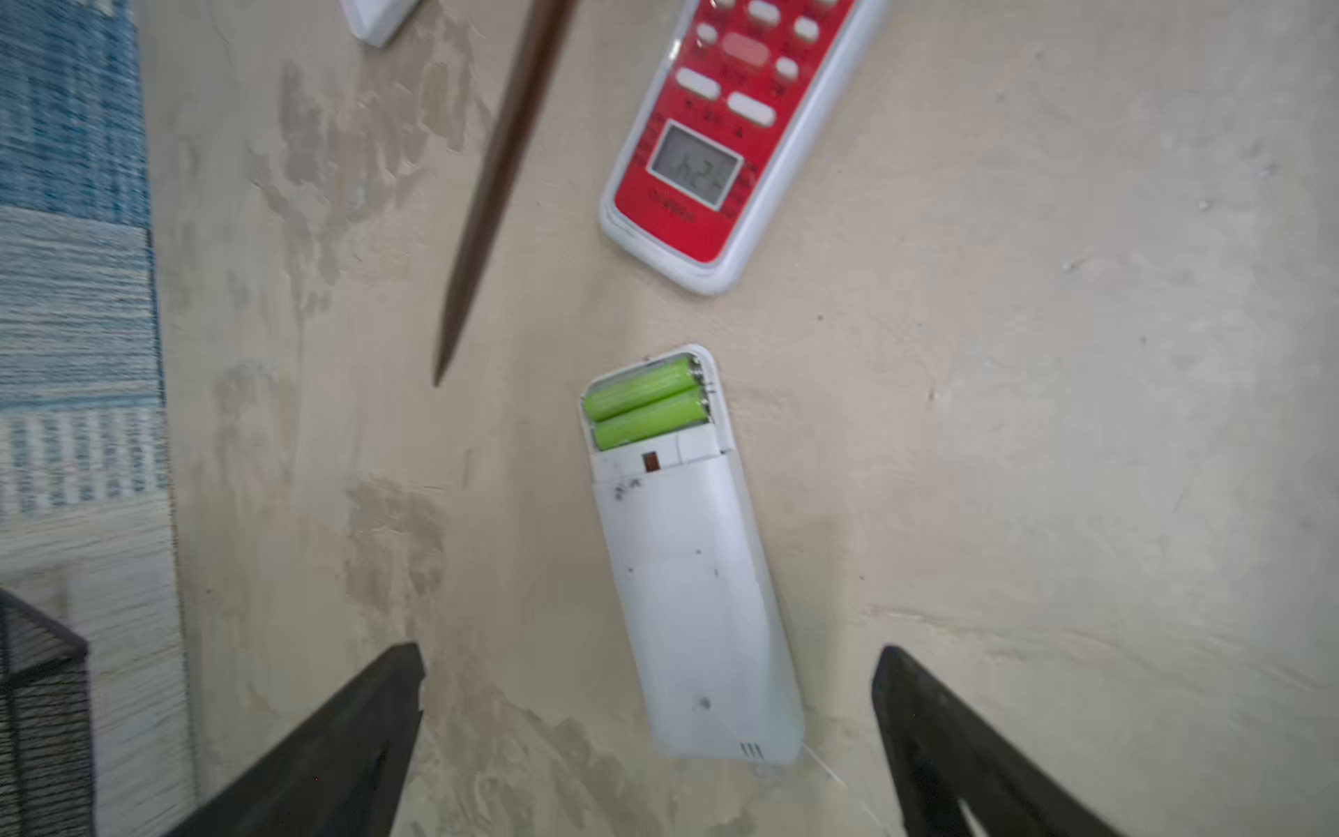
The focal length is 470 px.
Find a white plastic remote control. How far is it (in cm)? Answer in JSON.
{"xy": [694, 579], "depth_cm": 15.5}
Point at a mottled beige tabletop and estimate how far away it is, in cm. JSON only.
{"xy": [1088, 434], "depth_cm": 12.0}
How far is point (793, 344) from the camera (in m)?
0.150
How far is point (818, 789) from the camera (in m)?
0.160
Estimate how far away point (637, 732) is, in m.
0.190
